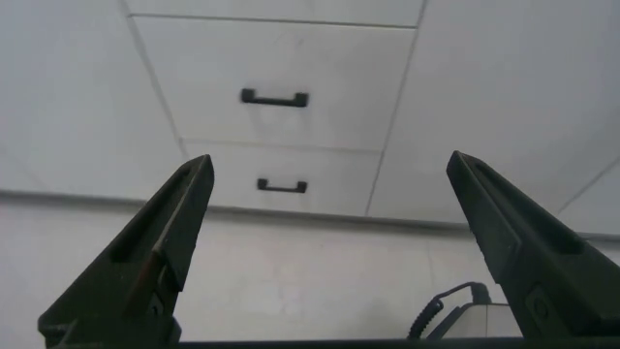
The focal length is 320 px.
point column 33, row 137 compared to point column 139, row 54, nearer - point column 139, row 54
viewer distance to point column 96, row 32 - 41.7 cm
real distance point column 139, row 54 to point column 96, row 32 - 5.6 cm
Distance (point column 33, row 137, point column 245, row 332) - 55.6 cm
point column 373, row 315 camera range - 68.3 cm
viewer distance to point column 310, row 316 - 67.7 cm
